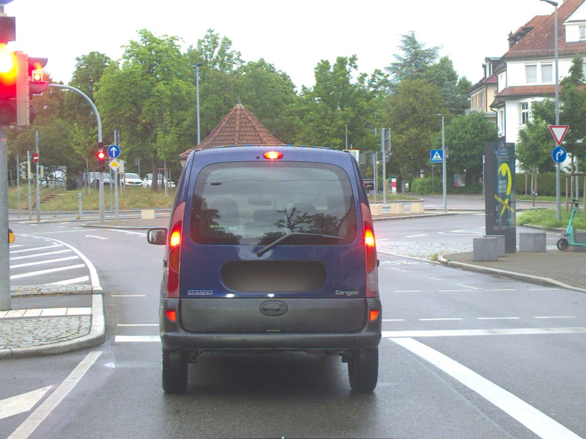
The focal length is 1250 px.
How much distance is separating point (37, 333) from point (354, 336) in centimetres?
473

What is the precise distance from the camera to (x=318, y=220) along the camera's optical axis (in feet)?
30.0

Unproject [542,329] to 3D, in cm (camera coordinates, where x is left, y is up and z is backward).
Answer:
(-277, -121, -1390)

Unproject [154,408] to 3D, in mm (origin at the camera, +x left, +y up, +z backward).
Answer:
(977, -1319, -8827)

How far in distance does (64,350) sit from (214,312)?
126 inches

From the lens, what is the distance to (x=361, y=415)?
341 inches

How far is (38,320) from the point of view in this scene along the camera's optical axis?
1459 centimetres

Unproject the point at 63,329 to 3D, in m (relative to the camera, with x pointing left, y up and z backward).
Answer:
(2.33, -1.11, -12.79)

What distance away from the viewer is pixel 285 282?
8778mm

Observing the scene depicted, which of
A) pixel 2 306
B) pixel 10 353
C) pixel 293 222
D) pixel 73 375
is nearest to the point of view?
pixel 293 222

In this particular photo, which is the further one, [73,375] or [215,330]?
[73,375]

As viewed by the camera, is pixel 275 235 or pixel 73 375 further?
pixel 73 375

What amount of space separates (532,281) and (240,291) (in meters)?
12.9

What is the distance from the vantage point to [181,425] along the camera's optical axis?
8406 mm

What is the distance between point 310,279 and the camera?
8.79 metres

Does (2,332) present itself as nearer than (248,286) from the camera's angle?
No

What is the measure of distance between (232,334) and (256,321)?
0.19m

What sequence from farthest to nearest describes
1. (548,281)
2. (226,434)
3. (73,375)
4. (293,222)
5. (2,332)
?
(548,281), (2,332), (73,375), (293,222), (226,434)

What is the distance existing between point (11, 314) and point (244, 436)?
818cm

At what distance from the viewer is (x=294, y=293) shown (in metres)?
8.73

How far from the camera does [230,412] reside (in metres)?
8.69

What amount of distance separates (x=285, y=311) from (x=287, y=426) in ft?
2.76

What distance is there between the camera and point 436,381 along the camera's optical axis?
10131 mm
